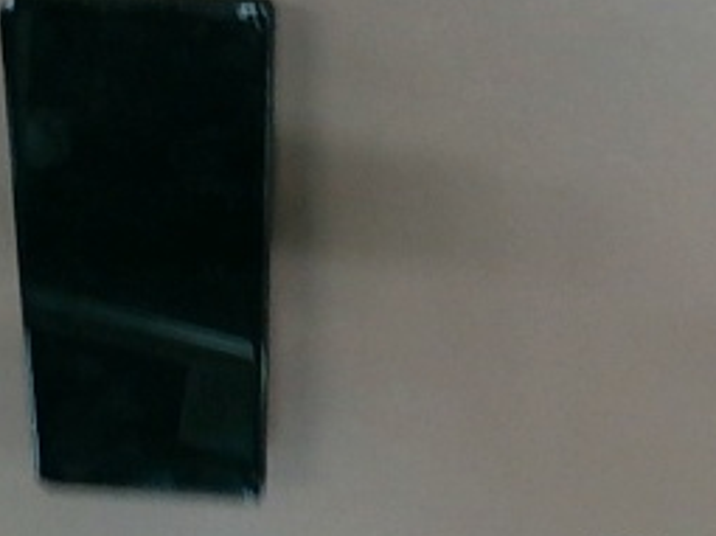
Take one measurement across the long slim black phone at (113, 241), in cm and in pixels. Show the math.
True span ≈ 7.0 cm
Edges: (16, 240), (266, 244)
Apparent span = √((266 − 16)² + (244 − 240)²) = 250 px
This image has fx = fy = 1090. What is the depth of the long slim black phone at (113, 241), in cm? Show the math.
Distance from the camera = focal length × true span ÷ apparent span = 1090 × 7.0 ÷ 250 = 30.5 cm
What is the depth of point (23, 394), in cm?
34.1
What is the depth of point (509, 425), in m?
0.34
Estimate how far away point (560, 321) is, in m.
0.33
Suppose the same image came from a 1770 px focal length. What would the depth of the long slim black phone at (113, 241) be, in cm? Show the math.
Distance from the camera = focal length × true span ÷ apparent span = 1770 × 7.0 ÷ 250 = 49.6 cm
